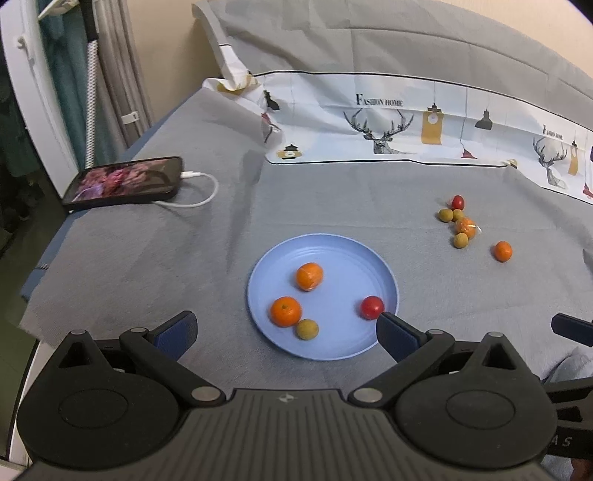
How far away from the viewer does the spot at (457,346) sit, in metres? 0.084 m
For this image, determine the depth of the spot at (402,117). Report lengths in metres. 0.621 m
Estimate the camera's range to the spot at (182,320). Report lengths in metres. 0.118 m
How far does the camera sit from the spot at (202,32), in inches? 25.8 in
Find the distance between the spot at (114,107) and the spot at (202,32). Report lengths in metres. 0.370 m
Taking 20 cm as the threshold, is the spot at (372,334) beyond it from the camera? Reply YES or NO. YES
